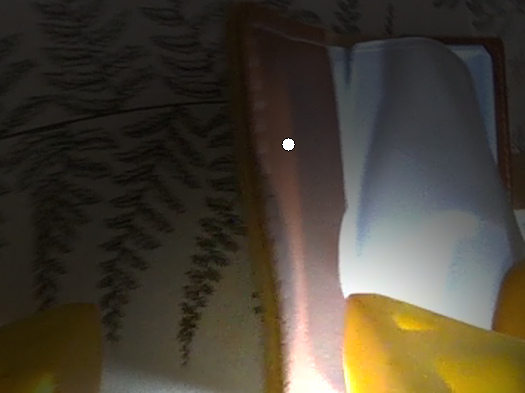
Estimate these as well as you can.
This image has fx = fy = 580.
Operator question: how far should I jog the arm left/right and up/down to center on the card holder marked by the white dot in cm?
Right 1.2 cm, up 2.1 cm.
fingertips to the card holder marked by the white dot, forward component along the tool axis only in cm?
2.3 cm.
